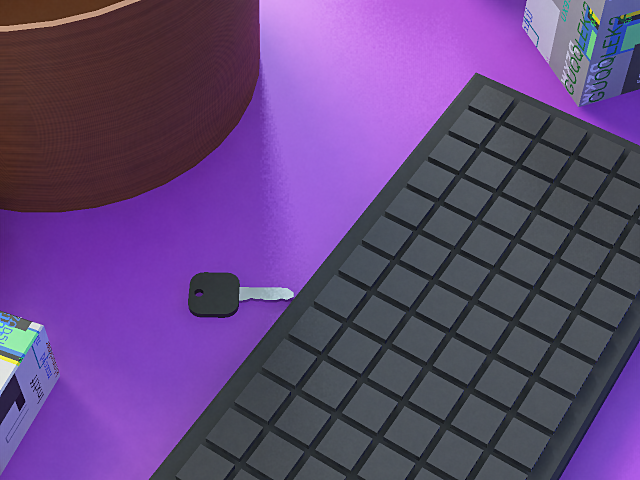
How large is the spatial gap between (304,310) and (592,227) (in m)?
0.13

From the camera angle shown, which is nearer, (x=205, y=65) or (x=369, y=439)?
(x=369, y=439)

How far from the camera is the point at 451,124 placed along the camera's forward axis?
56.9 cm

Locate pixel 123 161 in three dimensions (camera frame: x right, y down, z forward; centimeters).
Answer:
(-8.7, -3.5, 53.8)

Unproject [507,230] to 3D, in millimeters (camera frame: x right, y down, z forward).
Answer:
(81, -4, 528)

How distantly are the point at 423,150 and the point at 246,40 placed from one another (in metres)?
0.10

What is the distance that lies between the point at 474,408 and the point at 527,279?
0.07 metres

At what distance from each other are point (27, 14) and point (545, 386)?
1.084 feet

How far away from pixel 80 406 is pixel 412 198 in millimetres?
169

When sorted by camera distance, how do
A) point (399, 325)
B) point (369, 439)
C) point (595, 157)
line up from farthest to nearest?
point (595, 157) → point (399, 325) → point (369, 439)

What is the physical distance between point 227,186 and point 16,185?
0.312 feet

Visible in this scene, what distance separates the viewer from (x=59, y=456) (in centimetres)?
48.1

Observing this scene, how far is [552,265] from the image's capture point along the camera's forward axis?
1.707ft

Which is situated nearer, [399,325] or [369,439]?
[369,439]

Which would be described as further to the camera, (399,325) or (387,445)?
(399,325)

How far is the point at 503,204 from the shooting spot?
537 mm

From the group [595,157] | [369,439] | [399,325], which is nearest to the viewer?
[369,439]

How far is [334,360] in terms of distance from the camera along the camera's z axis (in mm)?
489

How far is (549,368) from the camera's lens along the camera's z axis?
0.49 meters

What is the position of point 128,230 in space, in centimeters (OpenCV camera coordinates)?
(-8.6, -0.4, 54.9)

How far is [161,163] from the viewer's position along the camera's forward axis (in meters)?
0.55

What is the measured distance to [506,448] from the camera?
0.47 metres

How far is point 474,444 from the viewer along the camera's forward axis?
469mm
